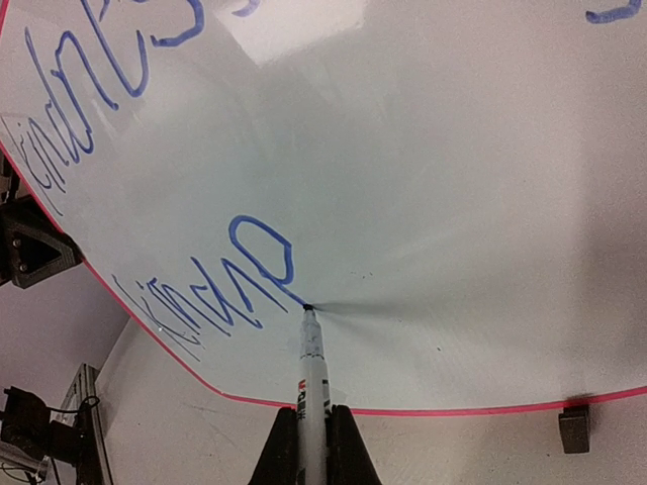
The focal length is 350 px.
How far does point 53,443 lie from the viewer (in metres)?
0.357

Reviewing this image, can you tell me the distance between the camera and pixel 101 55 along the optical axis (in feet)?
0.335

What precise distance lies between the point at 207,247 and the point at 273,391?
0.125 meters

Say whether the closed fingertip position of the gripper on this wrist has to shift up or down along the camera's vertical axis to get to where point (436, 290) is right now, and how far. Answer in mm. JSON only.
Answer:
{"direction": "up", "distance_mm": 35}

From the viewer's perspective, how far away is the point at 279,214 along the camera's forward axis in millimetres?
121

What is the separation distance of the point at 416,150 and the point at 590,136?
4.8 centimetres

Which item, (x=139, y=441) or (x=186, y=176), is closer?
(x=186, y=176)

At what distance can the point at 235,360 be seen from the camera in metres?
0.214

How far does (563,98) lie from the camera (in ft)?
0.205

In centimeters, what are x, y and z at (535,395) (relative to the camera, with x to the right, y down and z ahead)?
(9.8, 6.8, 12.4)

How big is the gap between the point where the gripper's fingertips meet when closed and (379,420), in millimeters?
127

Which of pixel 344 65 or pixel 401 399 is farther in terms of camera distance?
pixel 401 399

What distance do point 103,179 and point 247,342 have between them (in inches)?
4.60

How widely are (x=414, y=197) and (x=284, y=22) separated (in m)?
0.061

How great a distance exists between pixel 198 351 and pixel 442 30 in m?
0.234

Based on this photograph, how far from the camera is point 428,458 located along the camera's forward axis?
16.5 centimetres

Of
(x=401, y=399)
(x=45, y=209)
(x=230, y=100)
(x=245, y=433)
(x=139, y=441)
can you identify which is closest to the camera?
(x=230, y=100)

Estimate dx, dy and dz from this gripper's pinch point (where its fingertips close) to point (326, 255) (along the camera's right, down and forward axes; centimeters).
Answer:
(0.2, -4.7, 3.0)

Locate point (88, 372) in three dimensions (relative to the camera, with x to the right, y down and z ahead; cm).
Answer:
(-44.6, 25.4, 55.4)

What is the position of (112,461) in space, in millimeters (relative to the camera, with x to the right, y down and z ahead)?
(-288, 310, 370)

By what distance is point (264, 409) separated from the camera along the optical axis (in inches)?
10.39

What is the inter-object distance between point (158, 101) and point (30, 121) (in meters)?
0.113

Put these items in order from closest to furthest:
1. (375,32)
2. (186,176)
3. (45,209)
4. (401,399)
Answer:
(375,32) → (186,176) → (401,399) → (45,209)

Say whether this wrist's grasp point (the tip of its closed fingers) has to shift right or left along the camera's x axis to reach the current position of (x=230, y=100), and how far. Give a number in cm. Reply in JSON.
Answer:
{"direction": "left", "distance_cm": 2.8}

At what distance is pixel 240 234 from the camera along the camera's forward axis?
0.443 feet

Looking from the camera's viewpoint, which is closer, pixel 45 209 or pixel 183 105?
pixel 183 105

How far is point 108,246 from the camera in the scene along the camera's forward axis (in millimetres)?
187
